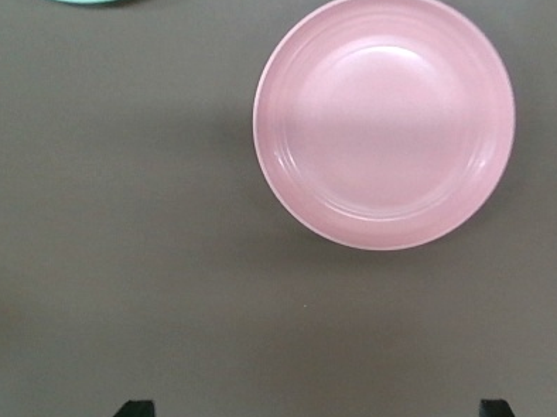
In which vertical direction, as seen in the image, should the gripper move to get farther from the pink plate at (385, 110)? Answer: down
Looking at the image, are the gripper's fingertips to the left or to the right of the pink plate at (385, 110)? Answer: left
